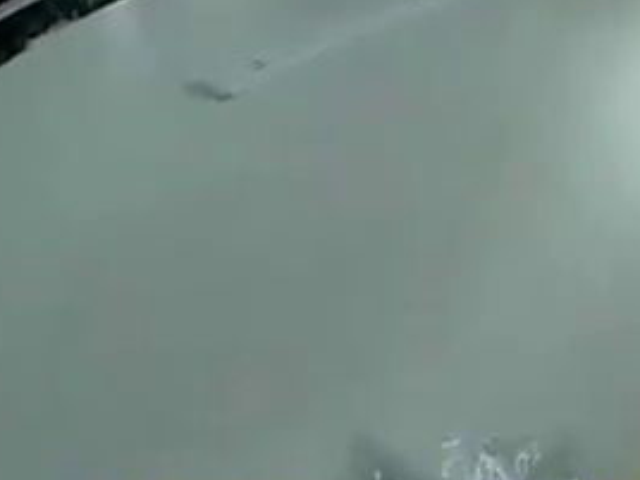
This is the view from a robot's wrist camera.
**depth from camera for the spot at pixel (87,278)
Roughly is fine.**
21 cm.

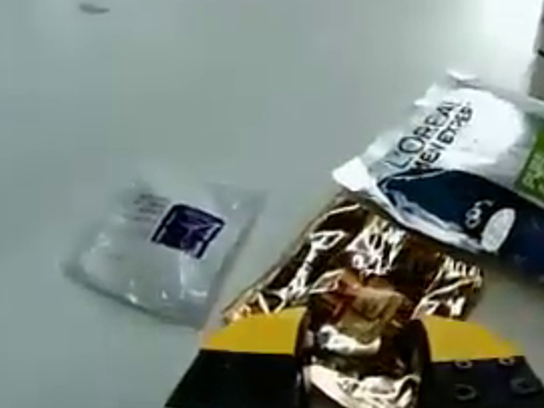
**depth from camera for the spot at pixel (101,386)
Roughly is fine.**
12 cm.

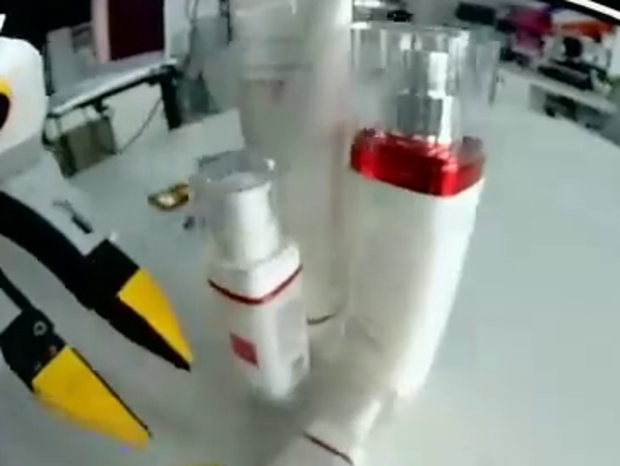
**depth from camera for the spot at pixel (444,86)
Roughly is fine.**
9 cm.

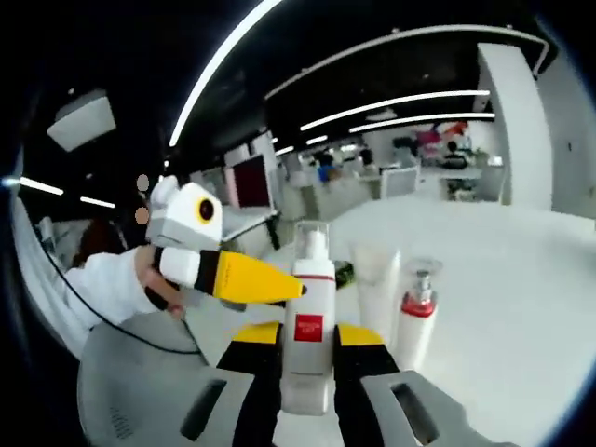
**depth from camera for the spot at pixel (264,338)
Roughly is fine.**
9 cm.

